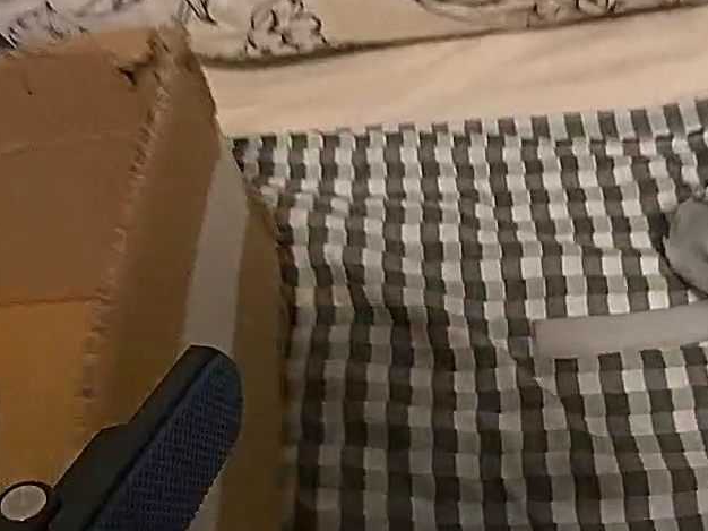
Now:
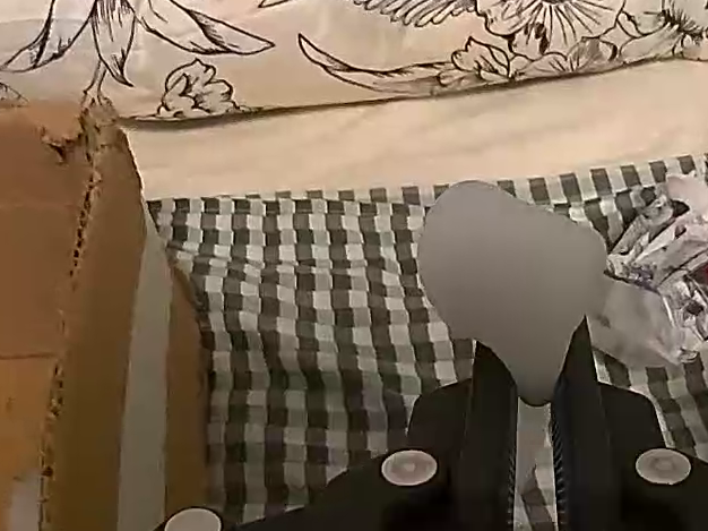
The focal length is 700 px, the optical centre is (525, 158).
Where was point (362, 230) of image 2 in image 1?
[456, 162]
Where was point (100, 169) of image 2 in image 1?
[167, 88]
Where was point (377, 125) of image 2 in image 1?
[471, 58]
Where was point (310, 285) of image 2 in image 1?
[399, 219]
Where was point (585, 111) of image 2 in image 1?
[687, 42]
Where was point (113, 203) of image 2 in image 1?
[182, 124]
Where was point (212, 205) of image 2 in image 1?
[300, 140]
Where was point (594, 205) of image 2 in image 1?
[697, 136]
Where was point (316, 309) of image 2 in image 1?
[404, 243]
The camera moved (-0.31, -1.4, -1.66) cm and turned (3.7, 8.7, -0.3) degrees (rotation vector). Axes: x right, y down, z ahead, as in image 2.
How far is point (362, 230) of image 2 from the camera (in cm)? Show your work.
Match in image 1: (456, 162)
Lens distortion: small
With the camera's turn undone = (456, 162) rotated by (-3.7, -8.7, 0.3) degrees = (346, 207)
Shift in y = 207 - 230 = -23 px
Pixels from centre = 207 - 158 = 49 px
Depth = (focal length * move down - pixels from centre * move ahead) / shift = (700 * (-1.4) - 49 * (-1.66)) / (-23) = (-980 - (-81.34)) / (-23) = -898.66 / (-23) = 39.1 cm
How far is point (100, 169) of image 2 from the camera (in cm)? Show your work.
Match in image 1: (167, 88)
Lens distortion: too large to triangulate
Estimated depth ~ 19.0 cm
